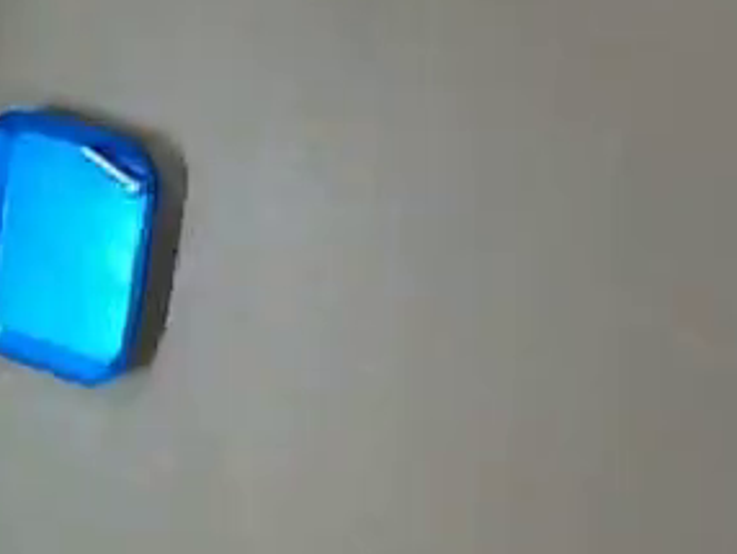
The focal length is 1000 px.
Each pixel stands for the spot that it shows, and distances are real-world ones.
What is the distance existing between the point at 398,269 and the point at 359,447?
0.077m

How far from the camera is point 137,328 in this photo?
0.451 m

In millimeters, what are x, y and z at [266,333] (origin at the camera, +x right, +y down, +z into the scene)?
(-42, 23, 425)

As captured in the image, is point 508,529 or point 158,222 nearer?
point 508,529

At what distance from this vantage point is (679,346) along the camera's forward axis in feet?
1.165

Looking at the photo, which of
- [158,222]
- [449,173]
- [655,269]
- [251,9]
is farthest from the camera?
[158,222]

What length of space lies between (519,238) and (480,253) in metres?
0.017

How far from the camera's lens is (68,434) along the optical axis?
475mm

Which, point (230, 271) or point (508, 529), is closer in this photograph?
point (508, 529)

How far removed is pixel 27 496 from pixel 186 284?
0.139 meters

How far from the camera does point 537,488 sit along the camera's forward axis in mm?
385

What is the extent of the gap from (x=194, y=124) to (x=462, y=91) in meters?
0.119

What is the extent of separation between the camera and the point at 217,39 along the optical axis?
41.6 cm

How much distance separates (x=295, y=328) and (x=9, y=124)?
0.159m

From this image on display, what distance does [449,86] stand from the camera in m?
0.377

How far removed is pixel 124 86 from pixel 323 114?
0.095 metres

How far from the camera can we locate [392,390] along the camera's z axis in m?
0.404

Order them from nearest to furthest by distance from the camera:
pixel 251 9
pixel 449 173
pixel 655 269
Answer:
pixel 655 269, pixel 449 173, pixel 251 9

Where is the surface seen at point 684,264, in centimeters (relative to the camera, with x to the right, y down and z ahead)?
(11.4, -0.5, 35.0)

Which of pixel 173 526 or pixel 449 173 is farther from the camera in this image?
pixel 173 526

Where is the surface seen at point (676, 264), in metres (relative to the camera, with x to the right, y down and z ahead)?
(0.111, -0.005, 0.351)

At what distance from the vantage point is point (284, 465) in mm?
430

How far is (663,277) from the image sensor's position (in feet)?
1.161
